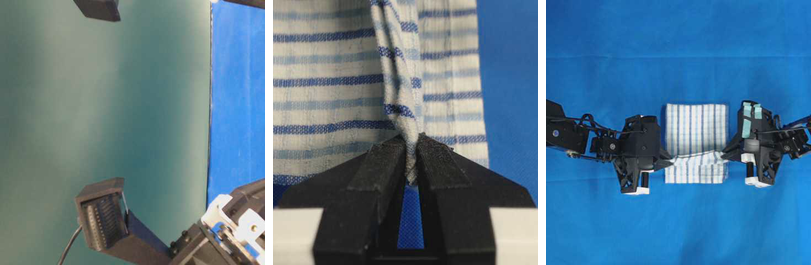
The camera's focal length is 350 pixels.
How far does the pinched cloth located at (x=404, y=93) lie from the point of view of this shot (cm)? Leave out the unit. 15.2
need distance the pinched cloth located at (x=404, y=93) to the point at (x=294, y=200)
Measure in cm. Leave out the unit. 8.3
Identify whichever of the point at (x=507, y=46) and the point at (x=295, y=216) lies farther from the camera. point at (x=507, y=46)
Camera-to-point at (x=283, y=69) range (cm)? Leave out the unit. 17.6
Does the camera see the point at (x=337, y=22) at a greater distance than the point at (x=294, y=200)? Yes
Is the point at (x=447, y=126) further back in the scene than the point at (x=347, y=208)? Yes
